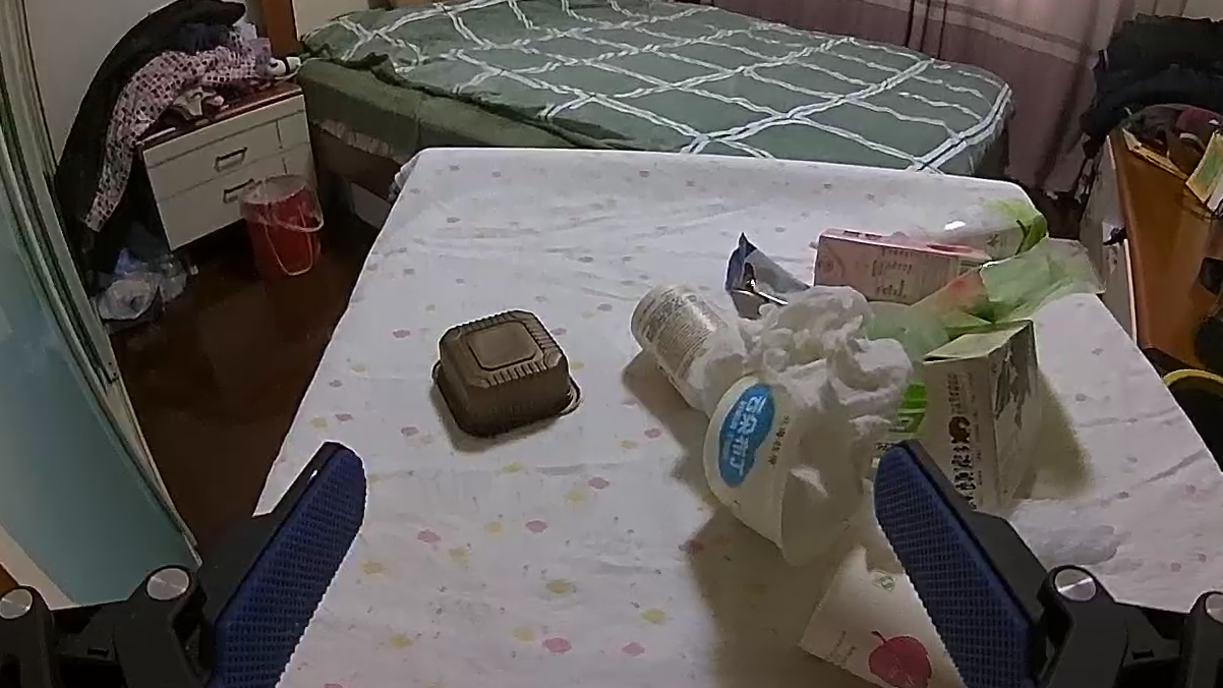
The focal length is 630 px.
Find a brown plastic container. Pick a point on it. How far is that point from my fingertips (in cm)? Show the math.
Where the fingertips would meet: at (608, 443), depth ≈ 13.1 cm
Brown plastic container: at (506, 376), depth ≈ 31.6 cm
Forward = object depth − fingertip depth = 31.6 − 13.1 = 18.5 cm
Right of the fingertips ≈ -5.3 cm
Down from the fingertips ≈ 1.5 cm
Straight-line distance = √(forward² + right² + down²) = √(18.5² + (-5.3)² + 1.5²) = 19.3 cm
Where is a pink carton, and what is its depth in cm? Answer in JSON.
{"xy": [892, 262], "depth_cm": 39.5}
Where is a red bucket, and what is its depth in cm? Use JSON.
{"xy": [282, 226], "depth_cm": 171.3}
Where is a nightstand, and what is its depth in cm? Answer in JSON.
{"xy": [226, 150], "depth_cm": 166.0}
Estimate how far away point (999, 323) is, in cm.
28.5
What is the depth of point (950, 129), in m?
1.374
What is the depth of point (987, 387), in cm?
21.9
